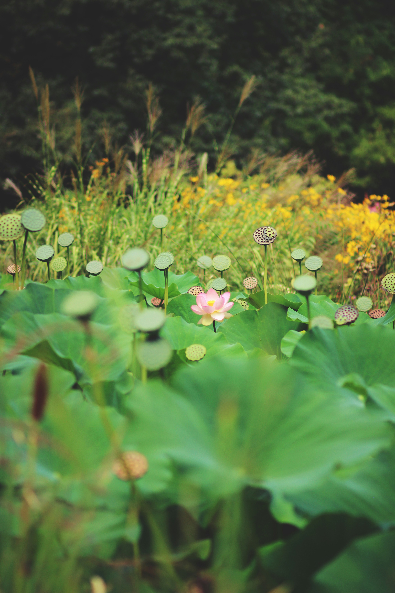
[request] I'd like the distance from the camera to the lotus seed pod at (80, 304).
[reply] 110.9 centimeters
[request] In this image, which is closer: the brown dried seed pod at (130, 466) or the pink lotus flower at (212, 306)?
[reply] The brown dried seed pod
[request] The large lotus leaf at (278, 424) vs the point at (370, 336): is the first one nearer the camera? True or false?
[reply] True
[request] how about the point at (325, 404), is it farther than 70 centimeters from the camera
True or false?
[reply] True
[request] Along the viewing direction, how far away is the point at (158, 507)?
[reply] 121.0 centimeters
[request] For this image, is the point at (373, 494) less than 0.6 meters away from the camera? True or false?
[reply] False
